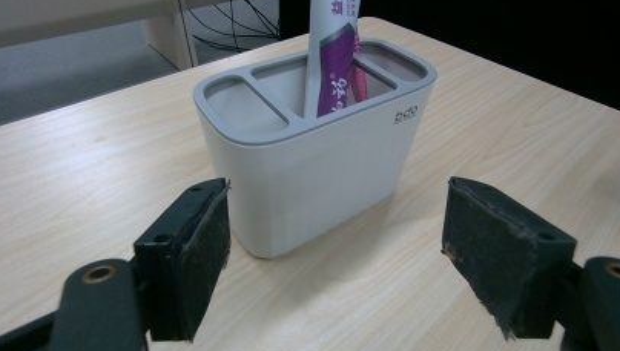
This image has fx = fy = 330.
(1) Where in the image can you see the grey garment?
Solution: I can't see the grey garment here.
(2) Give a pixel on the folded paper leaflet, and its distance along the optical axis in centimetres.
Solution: I don't see the folded paper leaflet anywhere in the frame.
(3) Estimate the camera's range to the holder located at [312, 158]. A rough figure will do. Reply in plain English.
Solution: Depth: 19 centimeters.
